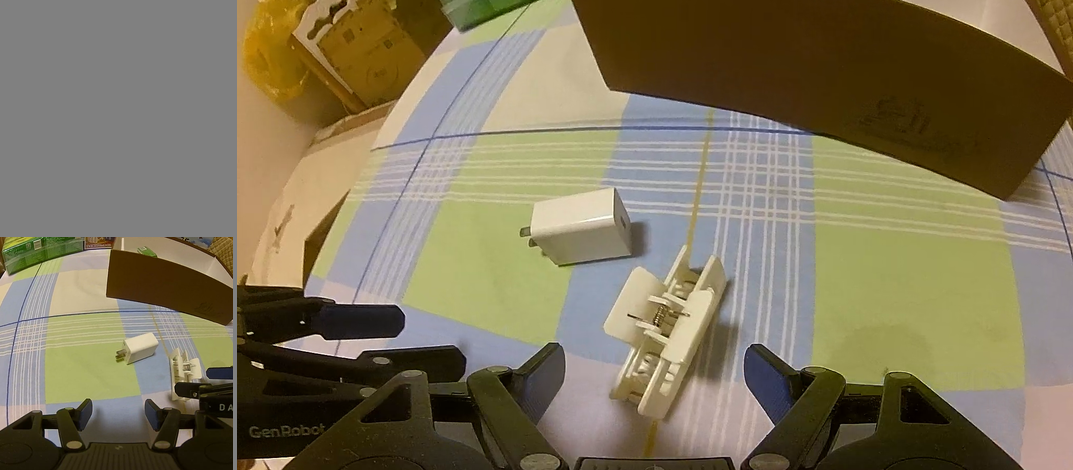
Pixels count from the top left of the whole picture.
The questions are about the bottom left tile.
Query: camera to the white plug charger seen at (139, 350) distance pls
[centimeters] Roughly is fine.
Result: That's 21 cm.
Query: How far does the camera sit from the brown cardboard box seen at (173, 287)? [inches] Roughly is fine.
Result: Roughly 10 in.
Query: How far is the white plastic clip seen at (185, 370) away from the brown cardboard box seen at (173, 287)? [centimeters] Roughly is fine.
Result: Around 16 cm, point to point.
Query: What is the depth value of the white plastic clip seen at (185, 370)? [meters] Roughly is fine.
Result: The white plastic clip seen at (185, 370) sits about 0.20 m away.
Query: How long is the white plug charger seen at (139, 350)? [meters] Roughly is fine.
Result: I'd guess 0.07 m.
